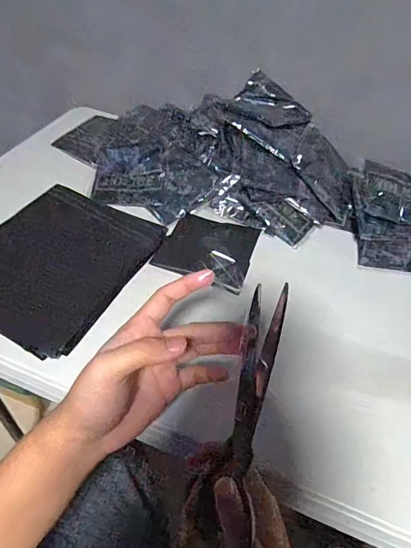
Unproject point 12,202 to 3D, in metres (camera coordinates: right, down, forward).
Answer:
(-0.355, -0.132, 0.736)

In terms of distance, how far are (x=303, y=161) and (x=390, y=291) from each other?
24.5cm

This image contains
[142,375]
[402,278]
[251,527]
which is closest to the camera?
[251,527]

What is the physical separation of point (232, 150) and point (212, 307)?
271 mm

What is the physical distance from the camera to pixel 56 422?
300 mm

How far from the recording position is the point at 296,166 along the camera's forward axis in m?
0.631

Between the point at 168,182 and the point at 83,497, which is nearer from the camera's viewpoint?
the point at 83,497

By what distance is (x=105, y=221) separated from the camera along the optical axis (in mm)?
610

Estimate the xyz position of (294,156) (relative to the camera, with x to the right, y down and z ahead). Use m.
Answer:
(0.143, -0.189, 0.643)

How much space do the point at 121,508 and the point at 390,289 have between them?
0.507 metres

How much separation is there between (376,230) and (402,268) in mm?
72

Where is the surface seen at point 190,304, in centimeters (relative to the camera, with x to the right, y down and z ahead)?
(-2.0, 4.2, 54.5)

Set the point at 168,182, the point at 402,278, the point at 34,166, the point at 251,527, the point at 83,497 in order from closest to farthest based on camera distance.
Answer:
the point at 251,527, the point at 83,497, the point at 402,278, the point at 168,182, the point at 34,166

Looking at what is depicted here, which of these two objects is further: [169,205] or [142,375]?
[169,205]

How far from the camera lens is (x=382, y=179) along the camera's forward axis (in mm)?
668

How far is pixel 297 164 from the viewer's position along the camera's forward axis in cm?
62.9

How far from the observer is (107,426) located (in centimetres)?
31.1

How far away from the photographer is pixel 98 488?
1.890ft

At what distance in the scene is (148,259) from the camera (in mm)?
590

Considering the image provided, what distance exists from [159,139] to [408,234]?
1.471 ft

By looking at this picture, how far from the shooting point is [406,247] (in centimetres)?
62.7

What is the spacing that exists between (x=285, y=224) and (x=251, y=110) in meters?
0.225
